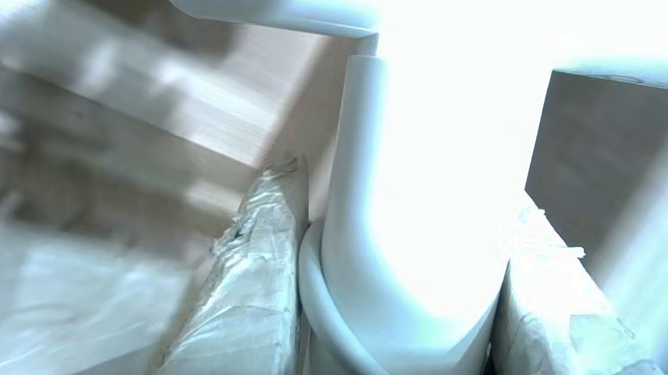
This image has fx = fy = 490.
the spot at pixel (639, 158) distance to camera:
36.3 centimetres.
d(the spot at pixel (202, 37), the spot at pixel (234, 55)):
3.6 centimetres.
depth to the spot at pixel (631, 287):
37.9 centimetres.
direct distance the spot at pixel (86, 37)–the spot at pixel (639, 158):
46.4 centimetres.
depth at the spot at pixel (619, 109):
38.6 centimetres.
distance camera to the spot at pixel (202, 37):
49.2 centimetres.
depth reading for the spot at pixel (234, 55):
51.1 centimetres.
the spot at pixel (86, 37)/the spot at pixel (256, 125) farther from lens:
The spot at pixel (256, 125).
